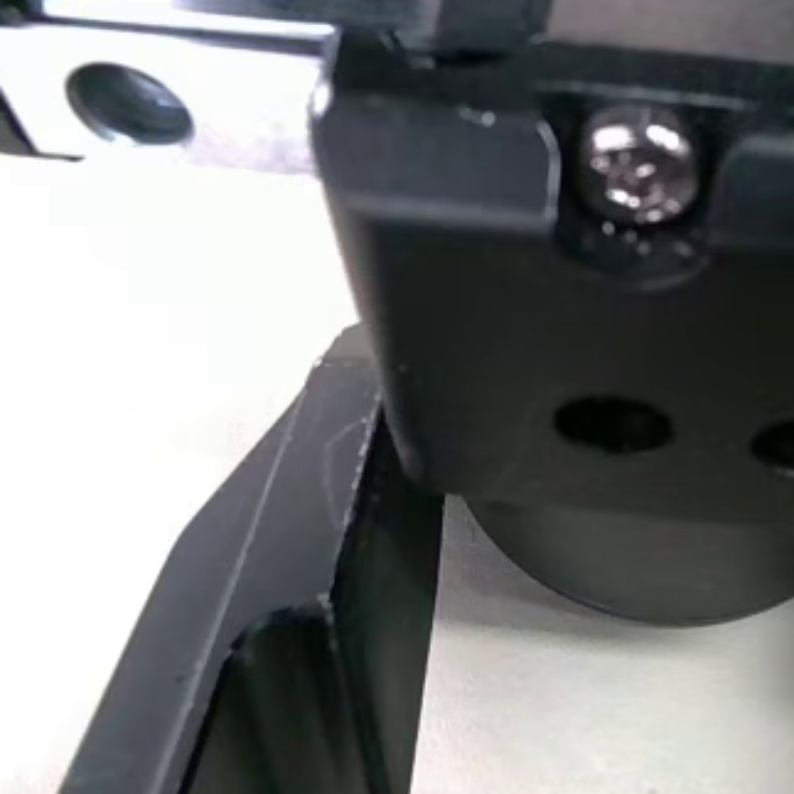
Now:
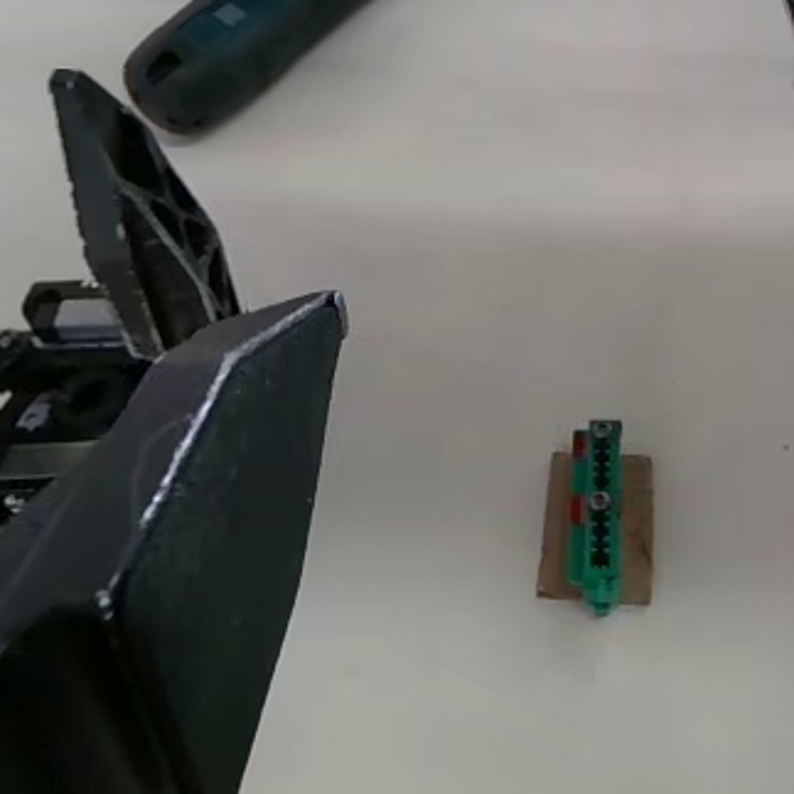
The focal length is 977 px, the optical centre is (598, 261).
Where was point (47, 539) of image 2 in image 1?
on the gripper
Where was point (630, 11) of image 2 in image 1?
out of view
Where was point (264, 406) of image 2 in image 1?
on the gripper
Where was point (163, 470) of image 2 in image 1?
on the gripper
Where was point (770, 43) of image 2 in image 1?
out of view
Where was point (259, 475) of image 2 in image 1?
on the gripper
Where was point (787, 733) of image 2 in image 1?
out of view
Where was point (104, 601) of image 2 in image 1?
on the gripper
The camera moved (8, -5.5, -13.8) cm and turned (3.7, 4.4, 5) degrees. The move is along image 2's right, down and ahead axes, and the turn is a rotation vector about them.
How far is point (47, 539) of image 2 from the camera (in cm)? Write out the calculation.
Match in image 1: it moves with the camera, so can't triangulate
Depth by eye ≈ 6.0 cm
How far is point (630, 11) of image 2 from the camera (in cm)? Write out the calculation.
Match in image 1: out of view, so can't triangulate
Depth by eye ≈ 39.8 cm
